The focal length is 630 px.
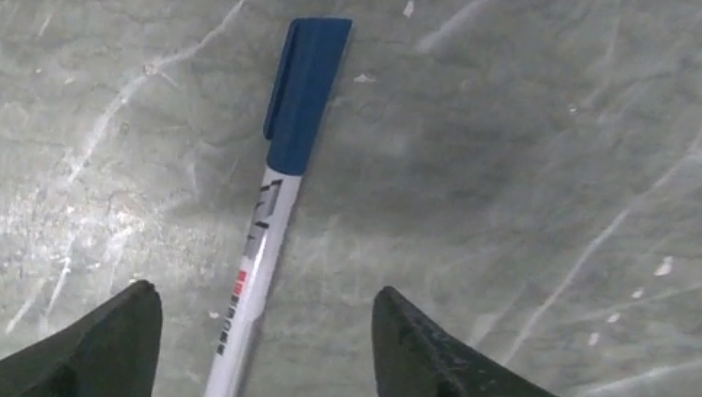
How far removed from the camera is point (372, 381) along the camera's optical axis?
0.204 m

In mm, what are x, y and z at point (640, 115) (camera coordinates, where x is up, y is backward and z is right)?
(22, -179, 78)

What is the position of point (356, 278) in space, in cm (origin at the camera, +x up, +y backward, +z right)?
(-2.4, -19.0, 0.1)

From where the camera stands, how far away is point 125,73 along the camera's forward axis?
162mm

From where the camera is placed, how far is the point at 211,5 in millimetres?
158

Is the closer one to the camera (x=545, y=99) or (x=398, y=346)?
(x=398, y=346)

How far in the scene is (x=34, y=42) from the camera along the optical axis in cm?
15.7

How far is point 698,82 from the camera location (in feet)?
0.582

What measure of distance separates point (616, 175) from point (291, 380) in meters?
0.116

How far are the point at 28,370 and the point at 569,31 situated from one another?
149mm

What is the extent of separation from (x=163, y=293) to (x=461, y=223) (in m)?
0.091

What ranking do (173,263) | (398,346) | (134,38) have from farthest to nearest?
(173,263) > (134,38) > (398,346)

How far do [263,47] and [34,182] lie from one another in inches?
2.98

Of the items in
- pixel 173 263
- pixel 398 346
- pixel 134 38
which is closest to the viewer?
pixel 398 346

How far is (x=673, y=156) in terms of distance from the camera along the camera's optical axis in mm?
185

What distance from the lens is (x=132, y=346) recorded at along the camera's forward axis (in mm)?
116

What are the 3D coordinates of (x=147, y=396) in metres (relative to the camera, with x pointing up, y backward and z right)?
(-0.042, -0.127, -0.043)

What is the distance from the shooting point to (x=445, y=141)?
0.580 feet

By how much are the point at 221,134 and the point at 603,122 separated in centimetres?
10.5

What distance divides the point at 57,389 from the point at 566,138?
0.479 feet

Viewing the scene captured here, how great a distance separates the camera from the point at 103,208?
0.175 metres

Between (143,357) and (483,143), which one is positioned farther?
(483,143)
